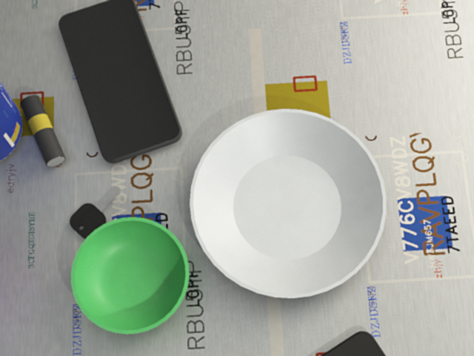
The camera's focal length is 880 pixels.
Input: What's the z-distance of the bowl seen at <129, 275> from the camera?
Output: Approximately 75.6 cm
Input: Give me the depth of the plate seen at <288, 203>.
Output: Approximately 77.3 cm
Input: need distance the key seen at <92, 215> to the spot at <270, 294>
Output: Approximately 17.3 cm
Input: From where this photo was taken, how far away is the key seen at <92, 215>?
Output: Approximately 77.3 cm
